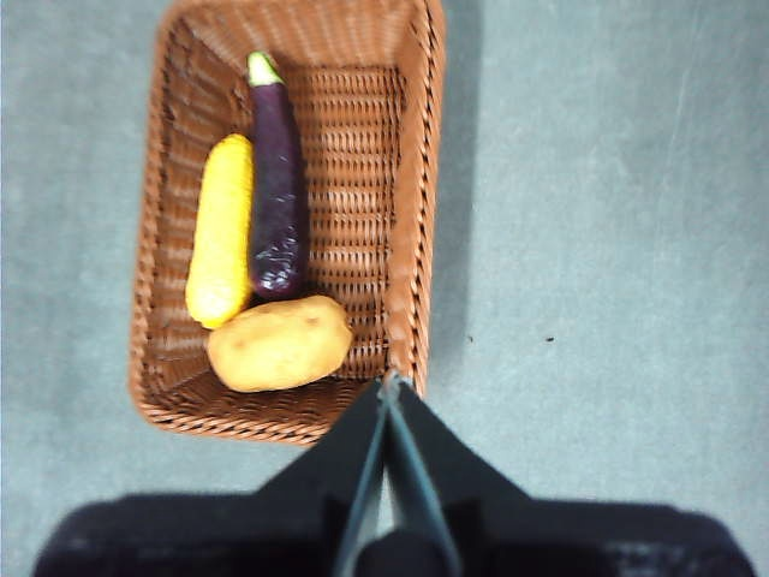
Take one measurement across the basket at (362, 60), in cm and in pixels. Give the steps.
Real size ~ 18.7 cm
Opposite edges: (144, 209), (433, 225)
Size in pixels = sqrt((433 - 144)**2 + (225 - 209)**2) = 289 px
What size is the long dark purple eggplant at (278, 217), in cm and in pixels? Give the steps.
Real size ~ 14.8 cm
Opposite edges: (278, 75), (278, 298)
Size in pixels = 298 - 75 = 223 px
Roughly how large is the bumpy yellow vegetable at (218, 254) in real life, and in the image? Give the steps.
Real size ~ 12.4 cm
Opposite edges: (217, 326), (221, 141)
Size in pixels = sqrt((221 - 217)**2 + (326 - 141)**2) = 185 px
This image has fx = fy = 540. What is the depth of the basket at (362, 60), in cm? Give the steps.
Depth = focal length * real size / size in pixels = 540 * 18.7 / 289 = 34.9 cm
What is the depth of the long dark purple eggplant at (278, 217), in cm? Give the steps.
Depth = focal length * real size / size in pixels = 540 * 14.8 / 223 = 35.8 cm
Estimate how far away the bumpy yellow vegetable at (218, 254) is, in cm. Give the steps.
Depth = focal length * real size / size in pixels = 540 * 12.4 / 185 = 36.2 cm
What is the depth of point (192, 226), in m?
0.37
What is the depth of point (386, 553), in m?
0.07
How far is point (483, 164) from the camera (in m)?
0.38
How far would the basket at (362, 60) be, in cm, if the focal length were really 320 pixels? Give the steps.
Depth = focal length * real size / size in pixels = 320 * 18.7 / 289 = 20.7 cm
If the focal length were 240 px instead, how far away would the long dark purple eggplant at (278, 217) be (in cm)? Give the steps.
Depth = focal length * real size / size in pixels = 240 * 14.8 / 223 = 15.9 cm
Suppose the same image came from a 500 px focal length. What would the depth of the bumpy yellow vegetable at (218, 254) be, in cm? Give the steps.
Depth = focal length * real size / size in pixels = 500 * 12.4 / 185 = 33.5 cm
